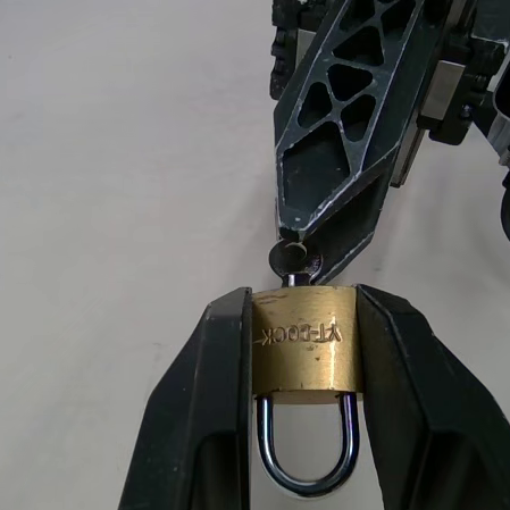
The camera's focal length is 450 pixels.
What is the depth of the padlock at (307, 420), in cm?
9.2
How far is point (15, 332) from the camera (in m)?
0.206
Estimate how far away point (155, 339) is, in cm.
19.9
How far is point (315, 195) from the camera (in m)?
0.096
